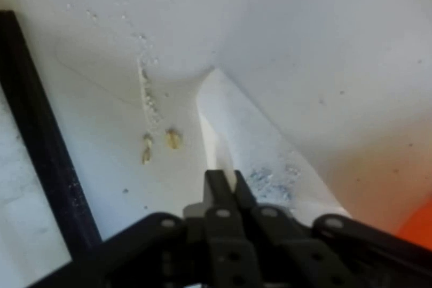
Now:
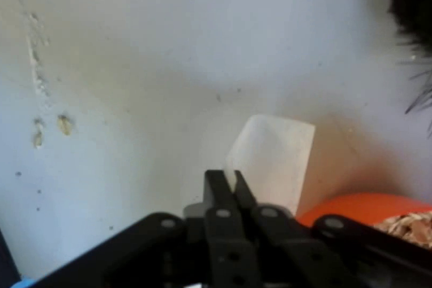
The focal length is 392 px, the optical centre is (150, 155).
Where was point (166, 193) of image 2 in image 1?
[272, 201]
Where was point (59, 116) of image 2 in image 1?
[166, 130]
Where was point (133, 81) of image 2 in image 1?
[238, 91]
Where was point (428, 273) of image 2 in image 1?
on the gripper
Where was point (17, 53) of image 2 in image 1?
[127, 73]
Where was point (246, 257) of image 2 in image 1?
on the gripper
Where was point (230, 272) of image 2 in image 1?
on the gripper
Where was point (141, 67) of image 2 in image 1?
[245, 77]
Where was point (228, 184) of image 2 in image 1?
on the gripper
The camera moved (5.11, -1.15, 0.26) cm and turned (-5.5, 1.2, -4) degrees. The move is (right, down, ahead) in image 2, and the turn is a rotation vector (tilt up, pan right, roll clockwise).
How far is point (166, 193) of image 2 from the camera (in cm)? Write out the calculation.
In image 1: (272, 201)
Lens distortion: small
Corrected for the turn = (272, 201) rotated by (5.5, -1.2, 4) degrees = (260, 171)
Shift in x = 260 − 166 = 94 px
Pixels from centre = 260 − 150 = 110 px
Depth = (focal length × move right − pixels from centre × move ahead) ÷ shift = (392 × 5.11 − 110 × 0.26) ÷ 94 = (2003.12 − 28.6) ÷ 94 = 1974.52 ÷ 94 = 21.0 cm
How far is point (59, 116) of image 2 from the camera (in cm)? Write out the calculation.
In image 1: (166, 130)
Lens distortion: small
Corrected for the turn = (166, 130) rotated by (5.5, -1.2, 4) degrees = (161, 93)
Shift in x = 161 − 59 = 102 px
Pixels from centre = 161 − 150 = 11 px
Depth = (focal length × move right − pixels from centre × move ahead) ÷ shift = (392 × 5.11 − 11 × 0.26) ÷ 102 = (2003.12 − 2.86) ÷ 102 = 2000.26 ÷ 102 = 19.6 cm
